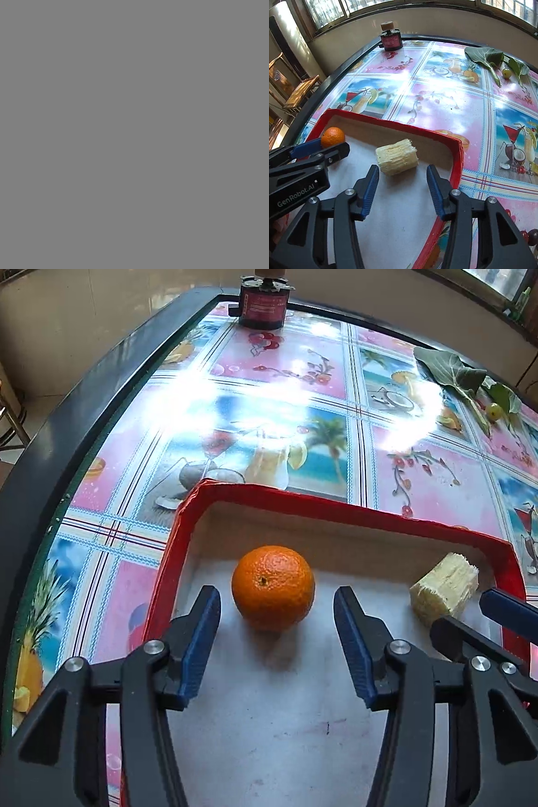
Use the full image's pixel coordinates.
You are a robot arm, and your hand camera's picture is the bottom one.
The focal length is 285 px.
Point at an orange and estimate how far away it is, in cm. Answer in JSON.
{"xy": [273, 588], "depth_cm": 10.6}
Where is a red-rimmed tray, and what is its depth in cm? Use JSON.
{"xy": [326, 509], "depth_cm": 13.6}
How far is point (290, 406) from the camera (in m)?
0.211
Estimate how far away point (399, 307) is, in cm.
76.1
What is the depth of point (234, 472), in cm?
17.3
